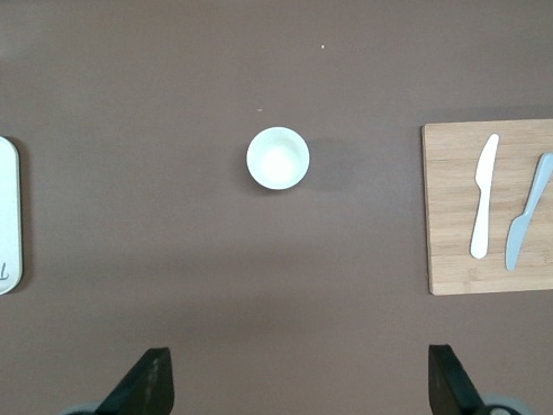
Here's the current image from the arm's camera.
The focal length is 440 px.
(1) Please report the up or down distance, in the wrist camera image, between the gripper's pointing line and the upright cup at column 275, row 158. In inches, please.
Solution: 2.4 inches up
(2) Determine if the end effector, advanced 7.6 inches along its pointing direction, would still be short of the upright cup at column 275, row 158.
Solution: yes
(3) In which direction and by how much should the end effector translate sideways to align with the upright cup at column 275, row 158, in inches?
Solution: 2.1 inches to the left
